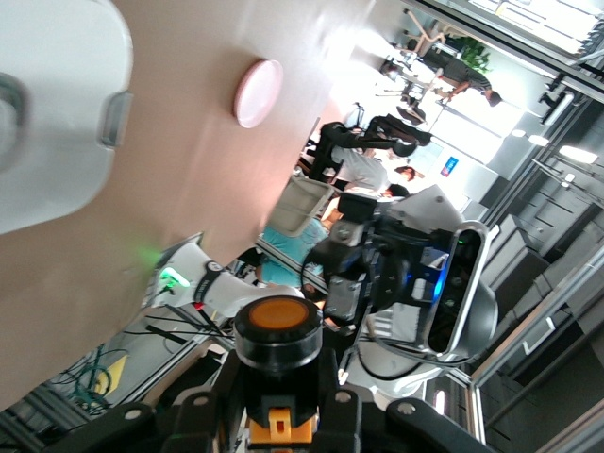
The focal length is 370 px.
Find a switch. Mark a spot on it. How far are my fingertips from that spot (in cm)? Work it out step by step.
Where the fingertips would meet: pixel (282, 368), depth ≈ 16.4 cm
Switch: pixel (274, 349), depth ≈ 13.4 cm
Forward = object depth - fingertip depth = 13.4 - 16.4 = -3.0 cm
Right of the fingertips ≈ -0.1 cm
Down from the fingertips ≈ -1.9 cm
Straight-line distance = √(forward² + right² + down²) = √((-3.0)² + (-0.1)² + (-1.9)²) = 3.6 cm
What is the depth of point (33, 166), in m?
0.361
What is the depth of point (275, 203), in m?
1.759
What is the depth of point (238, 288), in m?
1.076
